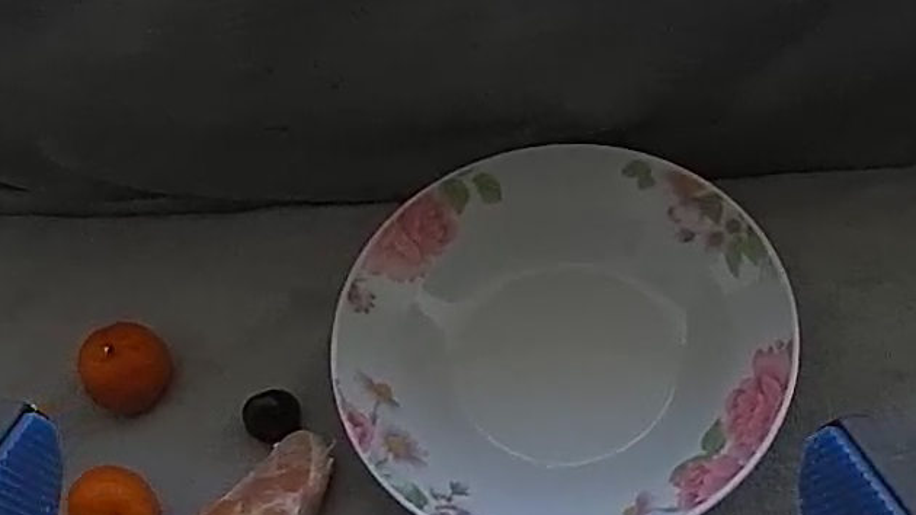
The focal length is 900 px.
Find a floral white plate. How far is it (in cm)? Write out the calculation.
Pixel: (567, 336)
Endpoints: (332, 349), (796, 349)
Apparent size = 796 - 332 = 464 px
Real size: about 18.0 cm
Distance = focal length * real size / apparent size = 900 * 18.0 / 464 = 34.9 cm
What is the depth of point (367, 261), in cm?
36.4
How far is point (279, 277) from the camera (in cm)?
40.7
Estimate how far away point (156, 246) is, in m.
0.428
